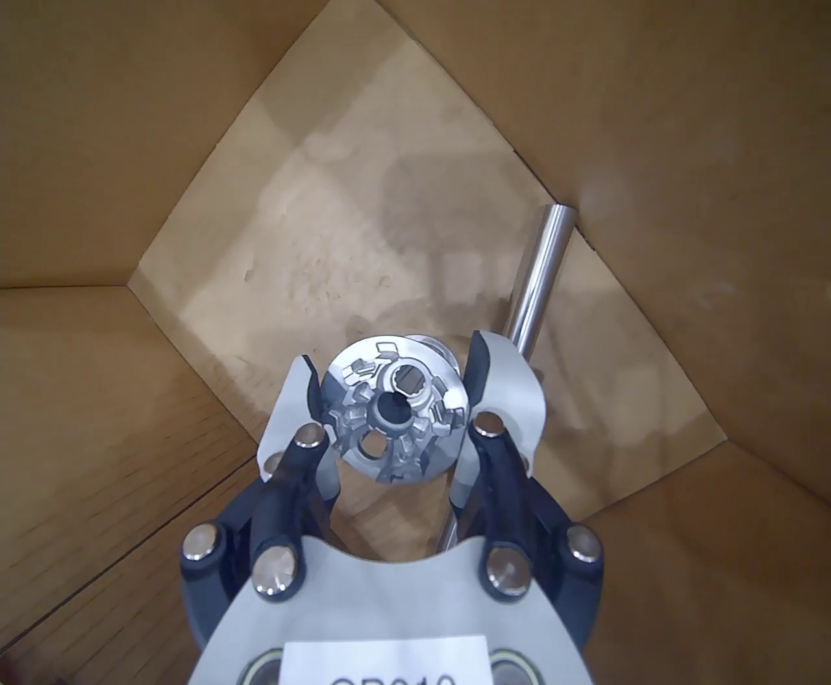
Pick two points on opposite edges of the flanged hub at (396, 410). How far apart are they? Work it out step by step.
True size ≈ 5.1 cm
Edge pixels: (388, 336), (404, 482)
Size in the image = √((404 - 388)² + (482 - 336)²) = 147 px
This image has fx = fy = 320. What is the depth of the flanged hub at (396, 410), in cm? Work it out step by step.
Depth = focal length · true size / size in the image = 320 · 5.1 / 147 = 11.1 cm
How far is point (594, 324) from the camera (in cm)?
14.5
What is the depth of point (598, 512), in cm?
16.2
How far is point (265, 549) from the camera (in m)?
0.06
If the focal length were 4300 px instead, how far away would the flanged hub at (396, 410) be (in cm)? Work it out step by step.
Depth = focal length · true size / size in the image = 4300 · 5.1 / 147 = 149.2 cm
